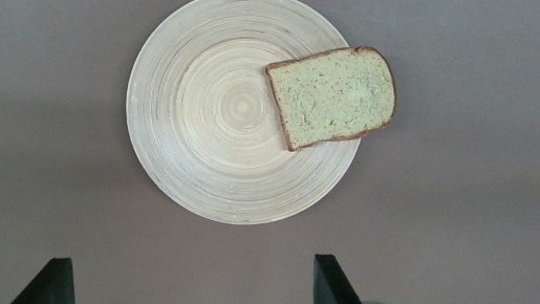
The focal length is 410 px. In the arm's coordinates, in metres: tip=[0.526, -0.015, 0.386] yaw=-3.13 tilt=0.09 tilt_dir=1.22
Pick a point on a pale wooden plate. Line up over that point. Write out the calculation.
Pale wooden plate: pixel (197, 116)
Where the gripper would land: (222, 108)
Error right in the image ≈ -0.033 m
Error up in the image ≈ -0.011 m
Image right, in the arm's axes = (cos(yaw), sin(yaw)) = (cos(-3.13), sin(-3.13)) = (-1.000, -0.012)
Image up, in the arm's axes = (-sin(yaw), cos(yaw)) = (0.012, -1.000)
Move = error right × image right + error up × image up = -0.033 × (-1.000, -0.012) + (-0.011) × (0.012, -1.000) = (0.033, 0.011) m
New position = tip + move = (0.526, -0.015) + (0.033, 0.011) = (0.559, -0.004) m
Distance to move = √(0.033² + 0.011²) = 0.035 m
Lined up to begin with (within 0.02 m)? 0.035 ≥ 0.02, so no
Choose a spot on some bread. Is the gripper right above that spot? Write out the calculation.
Bread: pixel (333, 98)
Where the gripper would land: (222, 108)
Error right in the image ≈ 0.136 m
Error up in the image ≈ 0.017 m
Image right, in the arm's axes = (cos(yaw), sin(yaw)) = (cos(-3.13), sin(-3.13)) = (-1.000, -0.012)
Image up, in the arm's axes = (-sin(yaw), cos(yaw)) = (0.012, -1.000)
Move = error right × image right + error up × image up = 0.136 × (-1.000, -0.012) + 0.017 × (0.012, -1.000) = (-0.136, -0.019) m
New position = tip + move = (0.526, -0.015) + (-0.136, -0.019) = (0.390, -0.034) m
Distance to move = √((-0.136)² + (-0.019)²) = 0.137 m
Lined up (within 0.02 m)? 0.137 ≥ 0.02, so no
